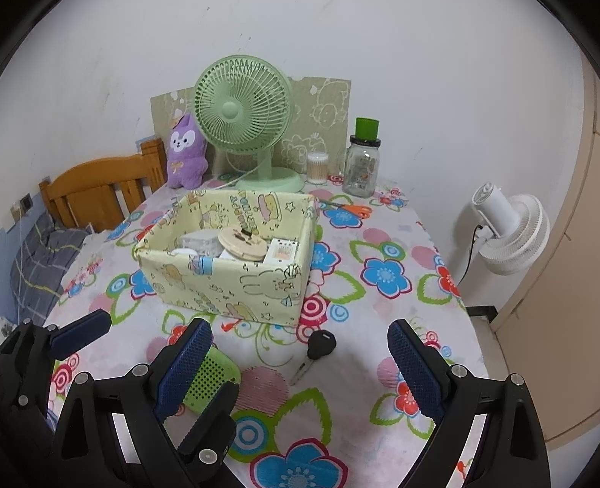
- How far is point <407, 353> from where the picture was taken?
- Around 8.6 centimetres.
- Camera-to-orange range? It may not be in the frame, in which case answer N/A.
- N/A
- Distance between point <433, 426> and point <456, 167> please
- Around 71.6 centimetres.
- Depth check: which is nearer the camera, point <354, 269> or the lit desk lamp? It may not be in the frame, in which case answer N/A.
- N/A
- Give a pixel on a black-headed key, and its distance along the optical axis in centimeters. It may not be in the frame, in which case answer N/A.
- <315, 354>, 23.4 centimetres
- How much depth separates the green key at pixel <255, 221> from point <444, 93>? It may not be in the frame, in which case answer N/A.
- N/A
